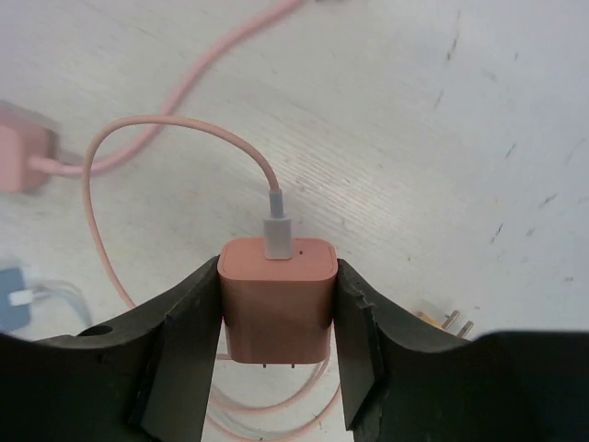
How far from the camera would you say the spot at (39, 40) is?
Approx. 23.7 cm.

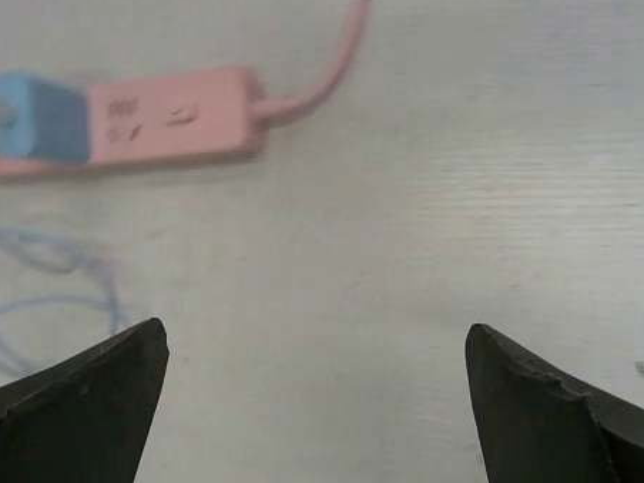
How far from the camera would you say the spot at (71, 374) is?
Approx. 10.5 cm.

